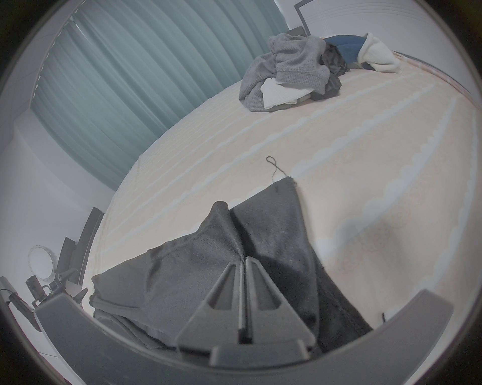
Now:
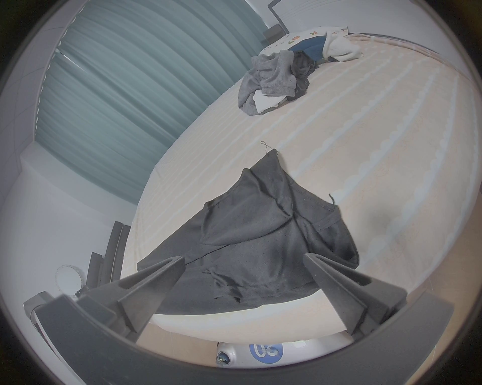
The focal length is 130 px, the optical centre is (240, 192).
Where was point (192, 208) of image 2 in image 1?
[145, 237]
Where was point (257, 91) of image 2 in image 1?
[268, 79]
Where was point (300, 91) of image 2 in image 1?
[333, 89]
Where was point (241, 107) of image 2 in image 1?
[242, 99]
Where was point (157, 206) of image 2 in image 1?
[123, 209]
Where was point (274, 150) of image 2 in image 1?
[289, 180]
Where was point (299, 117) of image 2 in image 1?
[334, 125]
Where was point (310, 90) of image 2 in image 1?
[345, 92]
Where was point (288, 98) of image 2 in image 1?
[312, 95]
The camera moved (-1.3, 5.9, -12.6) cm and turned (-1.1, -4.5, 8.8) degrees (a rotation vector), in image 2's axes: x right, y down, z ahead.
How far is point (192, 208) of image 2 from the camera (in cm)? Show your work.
Match in image 1: (145, 237)
Lens distortion: too large to triangulate
Depth by eye ≈ 34.3 cm
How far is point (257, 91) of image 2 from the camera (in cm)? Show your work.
Match in image 1: (268, 79)
Lens distortion: too large to triangulate
Depth by eye ≈ 34.5 cm
